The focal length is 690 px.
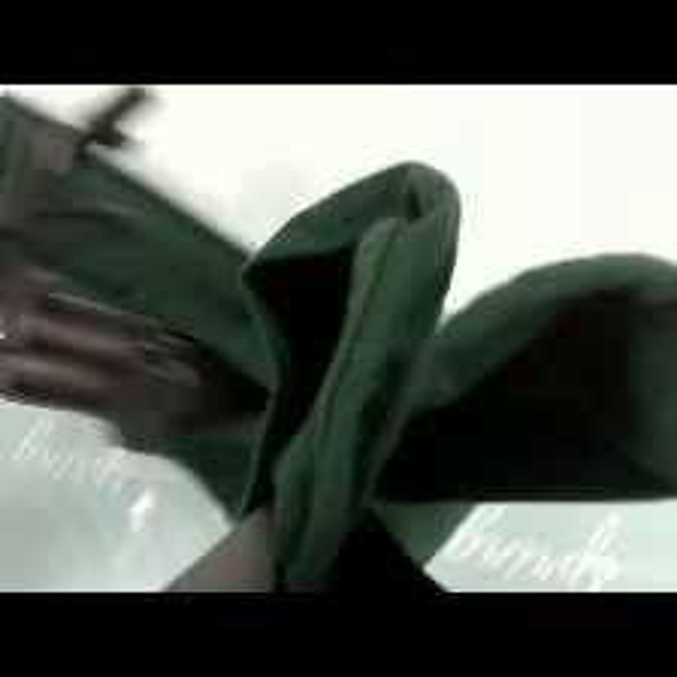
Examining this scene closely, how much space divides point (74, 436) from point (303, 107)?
28.1cm

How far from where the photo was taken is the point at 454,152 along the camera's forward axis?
0.44 metres

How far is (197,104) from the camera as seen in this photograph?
481mm

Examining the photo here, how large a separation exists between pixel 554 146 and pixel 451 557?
0.26 meters

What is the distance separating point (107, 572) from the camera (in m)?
0.49

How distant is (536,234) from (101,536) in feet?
1.17

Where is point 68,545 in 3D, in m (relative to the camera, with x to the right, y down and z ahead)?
(-0.163, 0.122, 0.500)

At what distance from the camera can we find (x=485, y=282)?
1.411 feet

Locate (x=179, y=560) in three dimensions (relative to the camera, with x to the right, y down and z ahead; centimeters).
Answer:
(-7.8, 12.7, 47.7)

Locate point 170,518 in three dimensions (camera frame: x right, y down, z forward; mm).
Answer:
(-85, 98, 479)

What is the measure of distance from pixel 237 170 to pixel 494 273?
18.6 centimetres

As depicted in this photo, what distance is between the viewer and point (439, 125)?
0.44 metres

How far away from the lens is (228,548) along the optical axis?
150 millimetres

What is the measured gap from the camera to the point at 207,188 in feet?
1.57

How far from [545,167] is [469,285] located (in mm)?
83

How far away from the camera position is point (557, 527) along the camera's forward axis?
41.2cm

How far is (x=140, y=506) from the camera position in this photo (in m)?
0.49

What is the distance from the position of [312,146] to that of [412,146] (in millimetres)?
66
